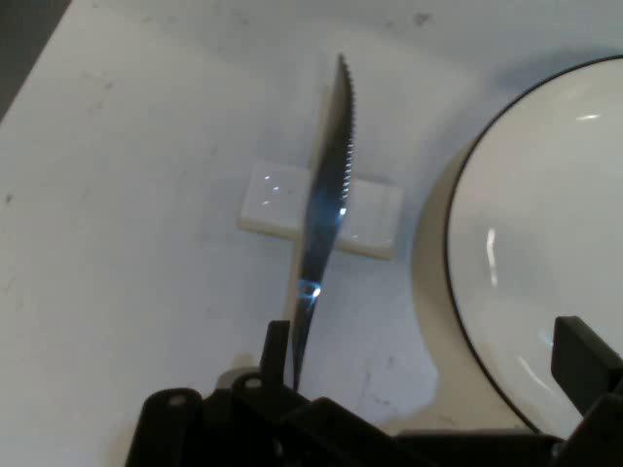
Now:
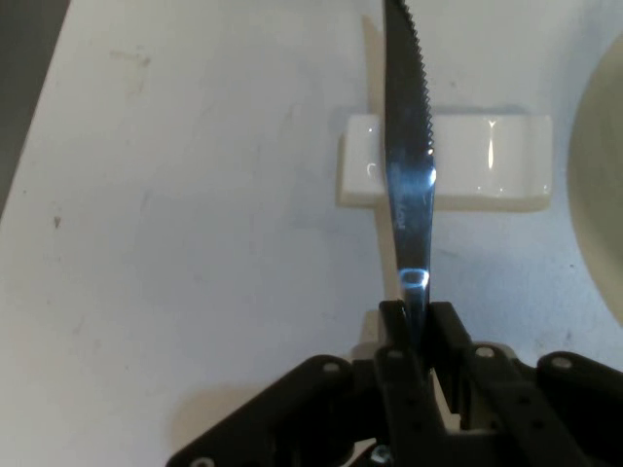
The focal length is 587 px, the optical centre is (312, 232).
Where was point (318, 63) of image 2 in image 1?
[246, 115]
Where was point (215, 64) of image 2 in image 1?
[164, 99]
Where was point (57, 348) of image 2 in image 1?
out of view
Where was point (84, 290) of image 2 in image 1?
[18, 261]
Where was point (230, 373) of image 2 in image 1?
[123, 347]
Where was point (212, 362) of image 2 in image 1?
[111, 336]
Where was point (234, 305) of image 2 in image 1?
[138, 293]
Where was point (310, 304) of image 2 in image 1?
[199, 302]
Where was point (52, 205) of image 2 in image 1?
[6, 188]
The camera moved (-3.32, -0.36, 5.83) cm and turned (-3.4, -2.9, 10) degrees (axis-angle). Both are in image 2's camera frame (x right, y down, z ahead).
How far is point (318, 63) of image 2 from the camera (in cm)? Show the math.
Same point in image 1: (246, 115)
Lens distortion: small
With the camera's turn undone = (246, 115) rotated by (3.4, 2.9, -10) degrees = (253, 90)
Disparity in x = 253 - 318 = -65 px
Pixels from centre = 253 - 312 = -59 px
Depth = (focal length * move right - pixels from centre * move ahead) / disparity = (587 * (-3.32) - (-59) * 5.83) / (-65) = (-1948.84 - (-343.97)) / (-65) = -1604.87 / (-65) = 24.7 cm
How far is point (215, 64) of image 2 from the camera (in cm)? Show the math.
Same point in image 1: (164, 99)
Lens distortion: small
With the camera's turn undone = (164, 99) rotated by (3.4, 2.9, -10) degrees = (169, 89)
Disparity in x = 169 - 215 = -46 px
Pixels from centre = 169 - 312 = -143 px
Depth = (focal length * move right - pixels from centre * move ahead) / disparity = (587 * (-3.32) - (-143) * 5.83) / (-46) = (-1948.84 - (-833.69)) / (-46) = -1115.15 / (-46) = 24.2 cm
